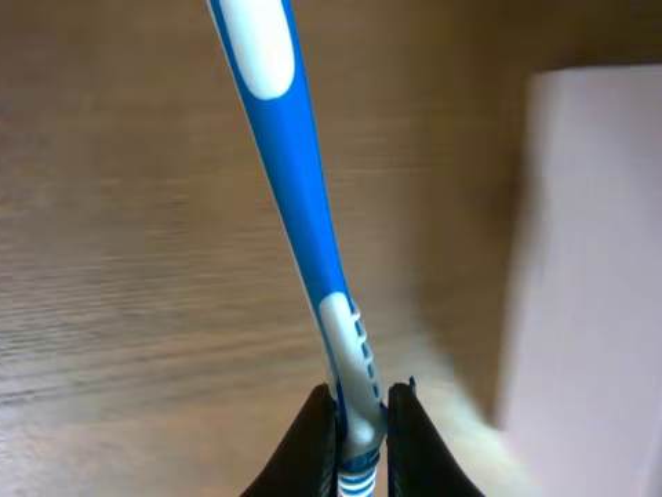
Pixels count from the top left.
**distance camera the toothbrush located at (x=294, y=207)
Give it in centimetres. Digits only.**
7.9

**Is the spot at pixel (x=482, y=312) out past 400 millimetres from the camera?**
No.

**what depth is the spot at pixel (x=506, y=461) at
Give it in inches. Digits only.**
9.7

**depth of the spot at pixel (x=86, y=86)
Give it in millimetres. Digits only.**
151

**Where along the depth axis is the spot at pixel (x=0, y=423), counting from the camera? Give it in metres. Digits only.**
0.186

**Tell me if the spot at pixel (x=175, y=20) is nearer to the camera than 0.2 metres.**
Yes.

